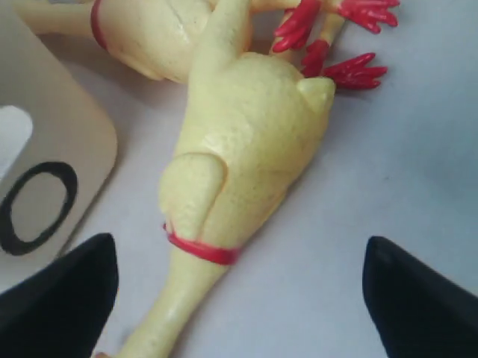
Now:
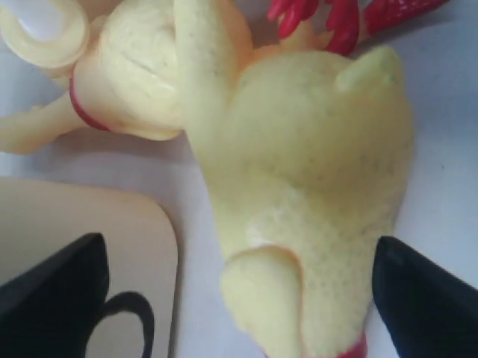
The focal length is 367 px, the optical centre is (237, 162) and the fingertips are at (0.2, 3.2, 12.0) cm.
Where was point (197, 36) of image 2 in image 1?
[229, 17]
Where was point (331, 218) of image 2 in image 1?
[258, 152]
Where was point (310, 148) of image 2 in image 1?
[269, 107]
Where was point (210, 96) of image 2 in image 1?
[222, 52]
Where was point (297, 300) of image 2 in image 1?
[214, 197]
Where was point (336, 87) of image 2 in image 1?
[297, 86]
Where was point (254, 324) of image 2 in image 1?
[177, 204]
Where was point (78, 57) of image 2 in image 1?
out of view
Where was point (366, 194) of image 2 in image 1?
[283, 151]
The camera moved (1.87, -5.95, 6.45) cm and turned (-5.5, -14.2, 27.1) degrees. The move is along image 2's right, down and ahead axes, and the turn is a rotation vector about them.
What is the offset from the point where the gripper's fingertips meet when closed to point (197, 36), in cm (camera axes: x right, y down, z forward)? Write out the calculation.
Same point in image 1: (229, 17)
Lens distortion: small
With the camera's turn undone = (229, 17) rotated by (5.5, 14.2, -27.1) degrees = (242, -25)
Disparity in y = -25 - 36 = -61 px
Pixels from centre = -25 - 162 = -187 px
Depth = (focal length · move down - pixels from centre · move ahead) / disparity = (367 · (-5.95) - (-187) · 6.45) / (-61) = (-2183.65 - (-1206.15)) / (-61) = -977.5 / (-61) = 16.0 cm
Right of the camera = (x - centre x) · depth / focal length = (197 - 237) · 16.0 / 367 = -1.7 cm
Down from the camera = (y - centre y) · depth / focal length = (36 - 162) · 16.0 / 367 = -5.5 cm
Offset = (right, down, depth) - fingertips = (-1.7, -5.5, 16.0) - (0.2, 3.2, 12.0) = (-1.9, -8.7, 4.0) cm
Would closing now pinch that exact spot? no
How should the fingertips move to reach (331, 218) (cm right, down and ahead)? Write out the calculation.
Same point in image 1: (258, 152)
Lens distortion: small
With the camera's turn undone = (258, 152) rotated by (5.5, 14.2, -27.1) degrees = (334, 86)
Disparity in y = 86 - 218 = -132 px
Pixels from centre = 86 - 162 = -76 px
Depth = (focal length · move down - pixels from centre · move ahead) / disparity = (367 · (-5.95) - (-76) · 6.45) / (-132) = (-2183.65 - (-490.2)) / (-132) = -1693.45 / (-132) = 12.8 cm
Right of the camera = (x - centre x) · depth / focal length = (331 - 237) · 12.8 / 367 = 3.3 cm
Down from the camera = (y - centre y) · depth / focal length = (218 - 162) · 12.8 / 367 = 2.0 cm
Offset = (right, down, depth) - fingertips = (3.3, 2.0, 12.8) - (0.2, 3.2, 12.0) = (3.1, -1.2, 0.8) cm
Would closing now pinch that exact spot? maybe
